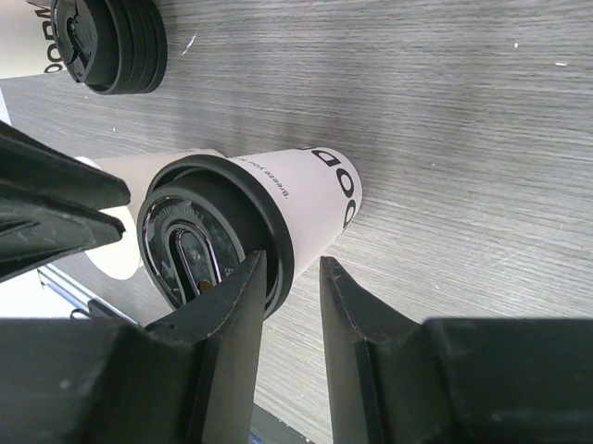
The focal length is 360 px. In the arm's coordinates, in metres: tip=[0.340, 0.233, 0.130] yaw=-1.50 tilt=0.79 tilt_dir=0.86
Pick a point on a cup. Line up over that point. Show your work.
Cup: pixel (30, 53)
Going straight down, the gripper lands at: (394, 201)
Offset right in the picture ≈ -0.358 m
Offset up in the picture ≈ 0.100 m
Picture right, in the arm's axes = (cos(yaw), sin(yaw)) = (cos(-1.50), sin(-1.50)) = (0.071, -0.997)
Picture up, in the arm's axes = (-sin(yaw), cos(yaw)) = (0.997, 0.071)
Move = offset right * picture right + offset up * picture up = -0.358 * (0.071, -0.997) + 0.100 * (0.997, 0.071) = (0.074, 0.364) m
New position = tip + move = (0.340, 0.233) + (0.074, 0.364) = (0.414, 0.597) m
Length of the move = sqrt(0.074^2 + 0.364^2) = 0.371 m
Lined up already (within 0.02 m)? 0.371 >= 0.02, so no
